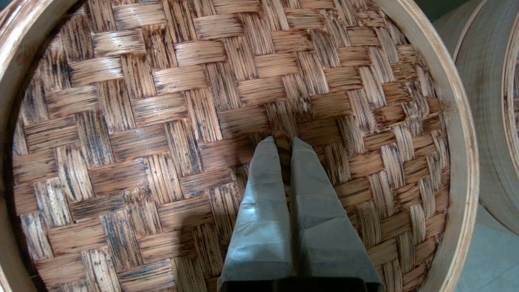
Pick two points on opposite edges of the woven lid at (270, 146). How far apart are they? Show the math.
Physical size ≈ 25.4 cm
Opposite edges: (13, 146), (446, 146)
Size in pixels = 446 - 13 = 433 px
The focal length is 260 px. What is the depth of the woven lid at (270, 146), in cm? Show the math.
Distance from the camera = focal length * physical size / size in pixels = 260 * 25.4 / 433 = 15.3 cm
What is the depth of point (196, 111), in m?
0.147
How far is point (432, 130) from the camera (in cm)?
17.7
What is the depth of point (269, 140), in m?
0.148
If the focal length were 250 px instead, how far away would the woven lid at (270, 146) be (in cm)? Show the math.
Distance from the camera = focal length * physical size / size in pixels = 250 * 25.4 / 433 = 14.7 cm
